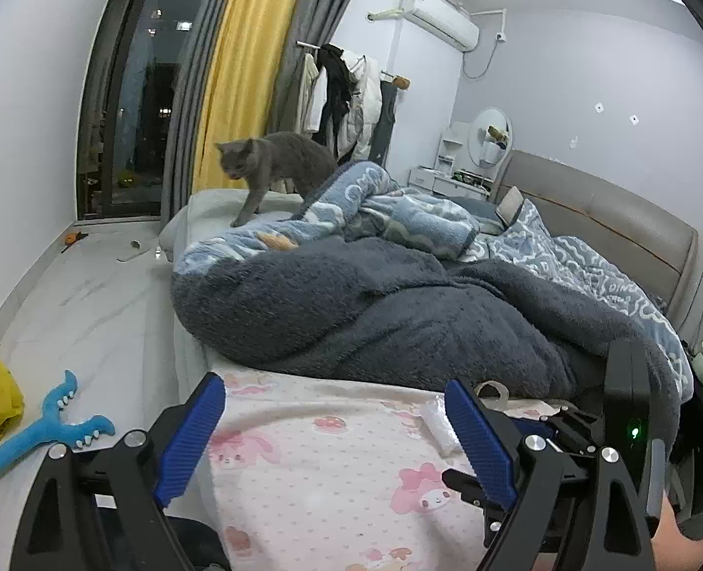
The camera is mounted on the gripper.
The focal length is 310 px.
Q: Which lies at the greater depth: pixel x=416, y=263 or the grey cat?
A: the grey cat
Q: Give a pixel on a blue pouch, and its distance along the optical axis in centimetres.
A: There isn't a blue pouch in this view.
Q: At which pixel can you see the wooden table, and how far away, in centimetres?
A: I can't find the wooden table in this picture.
